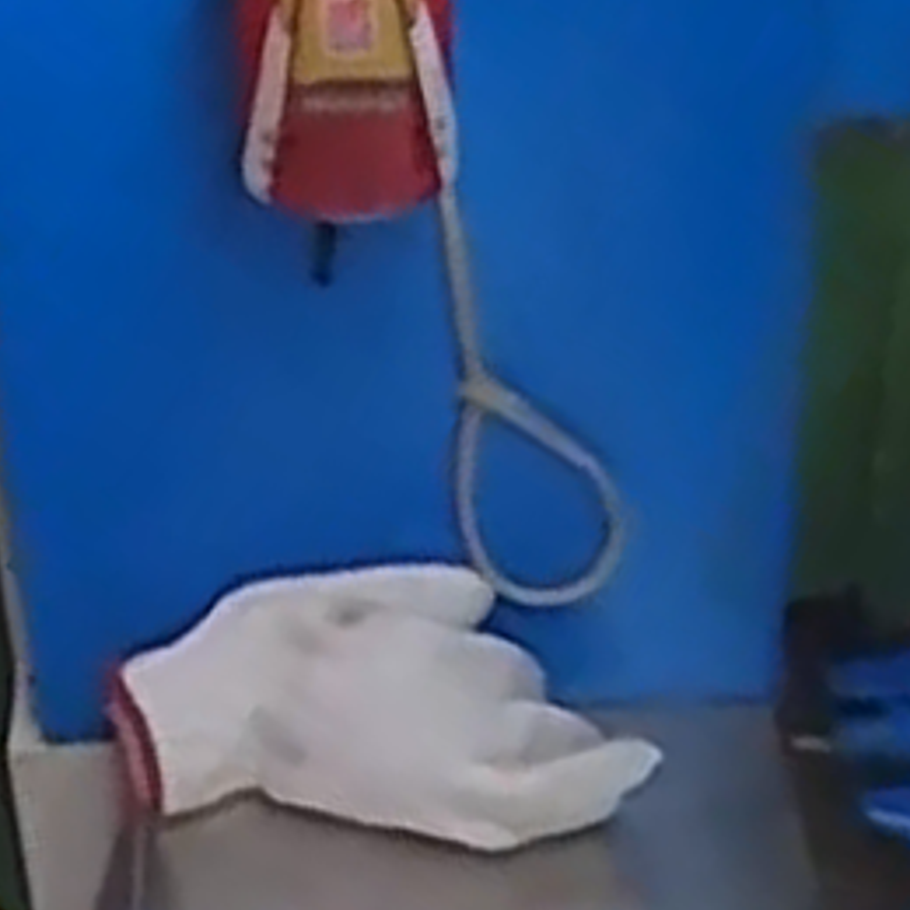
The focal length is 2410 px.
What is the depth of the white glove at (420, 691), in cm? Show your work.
Edge pixels: (117, 691), (661, 754)
Real size ≈ 19.4 cm
Size in the image = √((661 − 117)² + (754 − 691)²) = 548 px
Depth = focal length × real size / size in the image = 2410 × 19.4 / 548 = 85.3 cm
